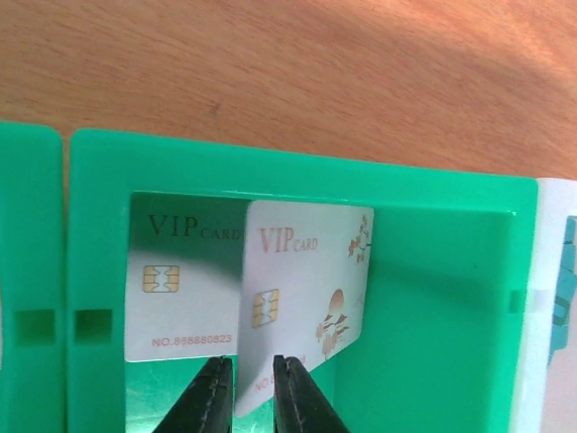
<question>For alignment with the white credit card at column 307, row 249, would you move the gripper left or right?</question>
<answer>Should be right.</answer>
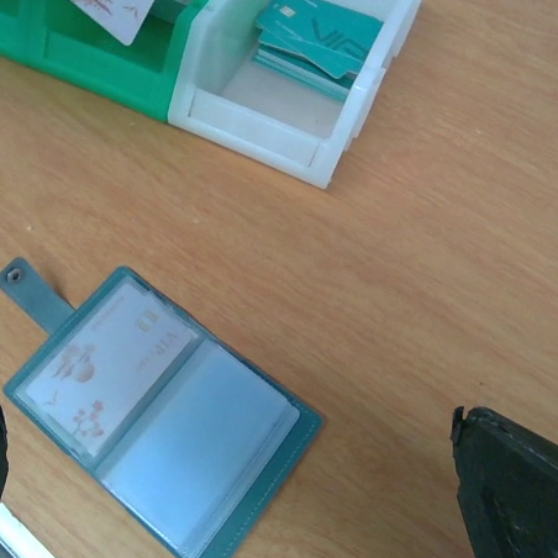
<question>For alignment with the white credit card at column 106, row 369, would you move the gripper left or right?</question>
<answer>Should be left.</answer>
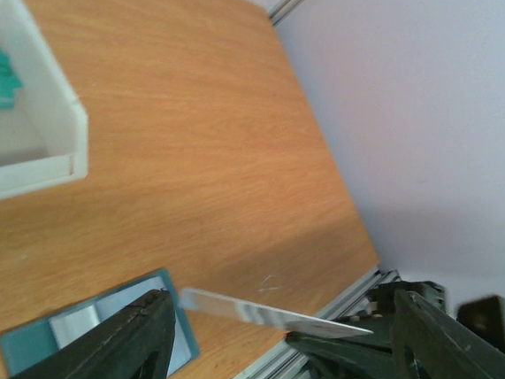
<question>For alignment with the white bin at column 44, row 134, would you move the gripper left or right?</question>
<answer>Should be left.</answer>
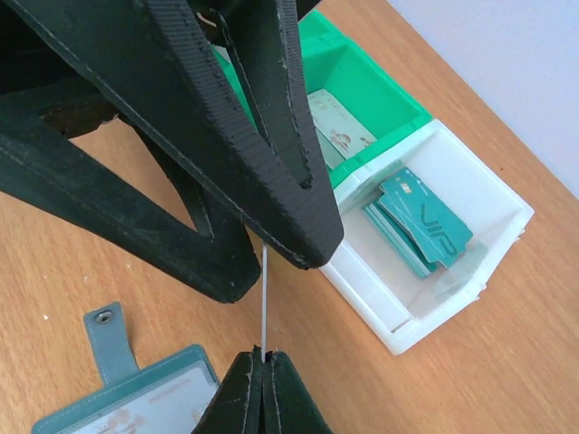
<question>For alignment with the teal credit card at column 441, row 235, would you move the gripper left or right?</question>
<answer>Should be right.</answer>
